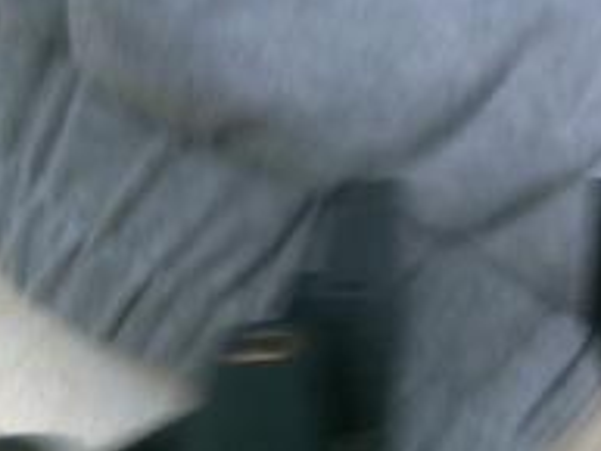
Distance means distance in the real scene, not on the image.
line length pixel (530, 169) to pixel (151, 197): 2.5 inches
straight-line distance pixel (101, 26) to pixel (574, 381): 4.1 inches
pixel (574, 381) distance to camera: 5.0 inches
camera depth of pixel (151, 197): 4.5 inches
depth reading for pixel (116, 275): 4.8 inches
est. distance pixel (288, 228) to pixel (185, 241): 0.7 inches
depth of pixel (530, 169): 4.4 inches
